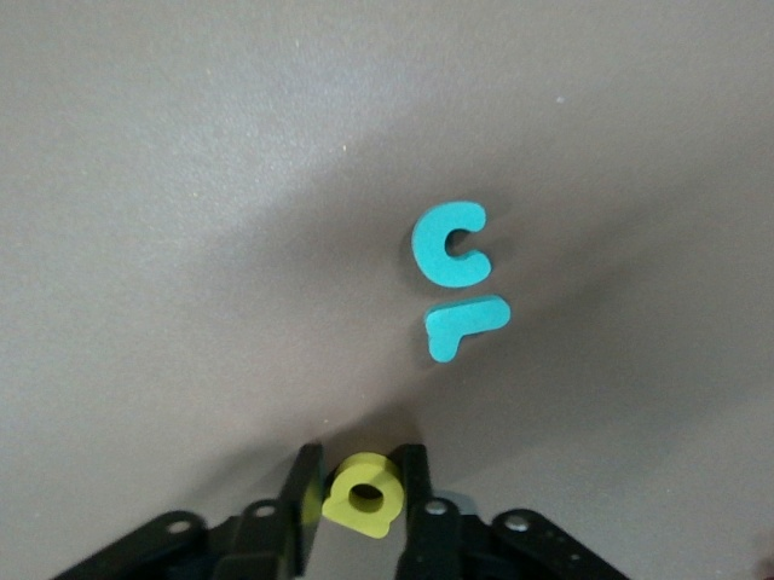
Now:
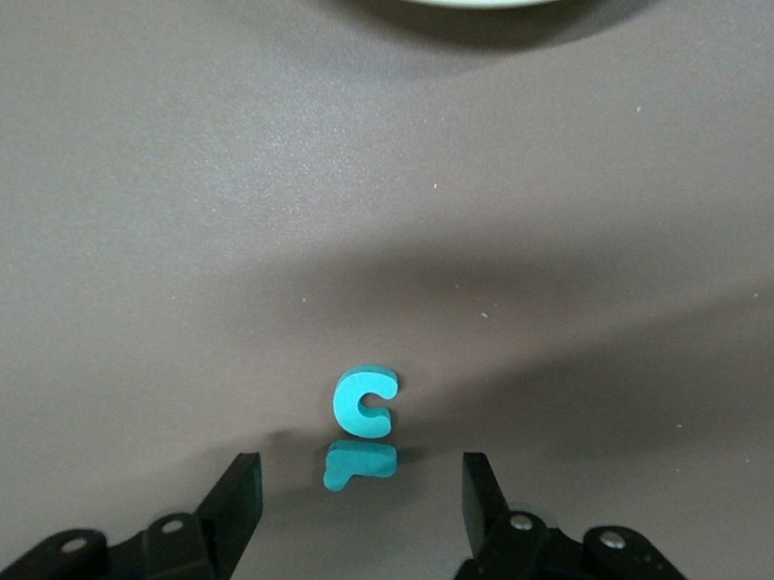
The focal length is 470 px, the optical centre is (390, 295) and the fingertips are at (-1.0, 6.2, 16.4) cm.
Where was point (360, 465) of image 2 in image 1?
[468, 322]
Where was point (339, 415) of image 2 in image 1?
[425, 264]
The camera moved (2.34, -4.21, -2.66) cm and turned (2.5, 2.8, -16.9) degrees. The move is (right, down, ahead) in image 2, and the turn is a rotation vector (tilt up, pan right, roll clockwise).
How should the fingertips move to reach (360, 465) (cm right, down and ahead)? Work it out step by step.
Same point in image 1: (468, 322)
Lens distortion: small
Without the rotation = (468, 322) rotated by (-2.5, -2.8, 16.9) degrees = (431, 360)
Parallax in y = 360 - 465 = -105 px
Pixels from centre = 360 - 295 = 65 px
Depth = (focal length * move down - pixels from centre * move ahead) / parallax = (470 * (-4.21) - 65 * (-2.66)) / (-105) = (-1978.7 - (-172.9)) / (-105) = -1805.8 / (-105) = 17.2 cm
Right of the camera = (x - centre x) * depth / focal length = (360 - 390) * 17.2 / 470 = -1.1 cm
Down from the camera = (y - centre y) * depth / focal length = (465 - 295) * 17.2 / 470 = 6.2 cm
Offset = (right, down, depth) - fingertips = (-1.1, 6.2, 17.2) - (-1.0, 6.2, 16.4) = (-0.1, 0.0, 0.8) cm
Is that point where the fingertips would close? maybe
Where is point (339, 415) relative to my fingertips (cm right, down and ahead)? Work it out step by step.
Same point in image 1: (425, 264)
Lens distortion: small
Without the rotation = (425, 264) rotated by (-2.5, -2.8, 16.9) degrees = (407, 292)
Parallax in y = 292 - 415 = -123 px
Pixels from centre = 292 - 295 = -3 px
Depth = (focal length * move down - pixels from centre * move ahead) / parallax = (470 * (-4.21) - (-3) * (-2.66)) / (-123) = (-1978.7 - 7.98) / (-123) = -1986.68 / (-123) = 16.2 cm
Right of the camera = (x - centre x) * depth / focal length = (339 - 390) * 16.2 / 470 = -1.8 cm
Down from the camera = (y - centre y) * depth / focal length = (415 - 295) * 16.2 / 470 = 4.1 cm
Offset = (right, down, depth) - fingertips = (-1.8, 4.1, 16.2) - (-1.0, 6.2, 16.4) = (-0.8, -2.1, -0.2) cm
Is that point where the fingertips would close? no
